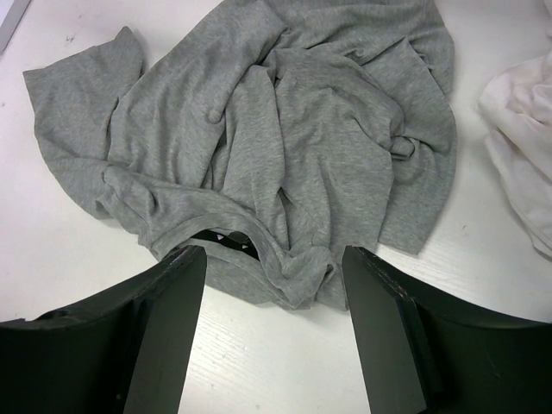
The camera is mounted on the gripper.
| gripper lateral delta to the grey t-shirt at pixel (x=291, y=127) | Right 2 cm |
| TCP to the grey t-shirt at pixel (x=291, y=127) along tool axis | 21 cm |
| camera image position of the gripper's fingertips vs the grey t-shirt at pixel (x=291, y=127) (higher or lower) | Lower |
